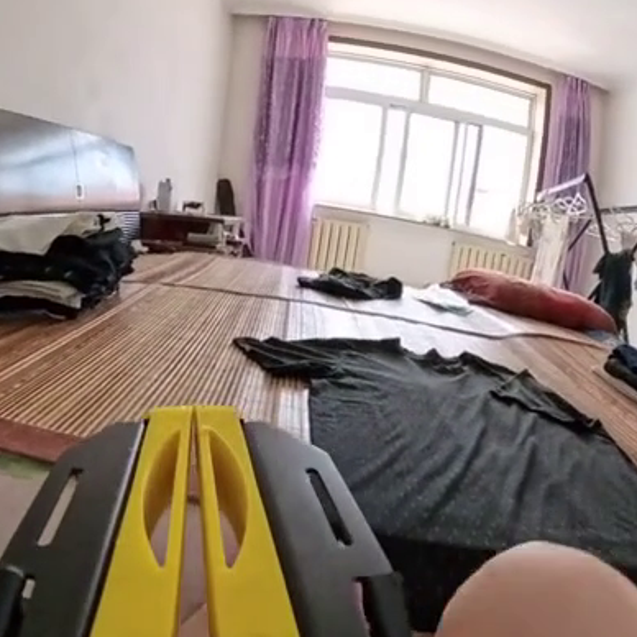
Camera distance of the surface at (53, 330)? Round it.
1.0 meters, roughly.

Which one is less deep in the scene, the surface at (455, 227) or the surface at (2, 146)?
The surface at (2, 146) is closer.

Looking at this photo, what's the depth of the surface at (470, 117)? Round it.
It's roughly 5.5 meters from the lens.

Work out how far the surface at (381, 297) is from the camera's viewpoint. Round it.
Its depth is about 2.1 meters.

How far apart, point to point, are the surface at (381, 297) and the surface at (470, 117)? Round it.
They're about 4.5 meters apart.

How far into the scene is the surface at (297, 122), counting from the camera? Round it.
Depth: 5.2 meters.

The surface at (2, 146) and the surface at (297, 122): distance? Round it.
Around 4.3 meters, point to point.

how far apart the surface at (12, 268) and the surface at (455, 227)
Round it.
approx 5.4 meters

